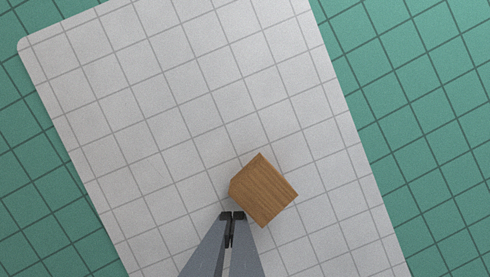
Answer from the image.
1. Give the fingertip-relative position of point x=439, y=44, gripper frame. In inches, please.
Right: 6.2 inches, up: 5.1 inches, forward: 0.6 inches
2. I need to know whether the cube is less than 0.6 inches from the hand's fingertips. Return a boolean.
False
3. How far ahead of your fingertips is point x=336, y=150, counting only the way the gripper faces? In inches, please.
0.6 inches
4. Where is point x=111, y=133 left-right relative to the gripper fingers, and how far? In inches, please.
Left: 3.7 inches
5. what correction lines the end effector up with point x=336, y=150? horizontal and vertical
In inches, please.
Right: 3.2 inches, up: 1.8 inches
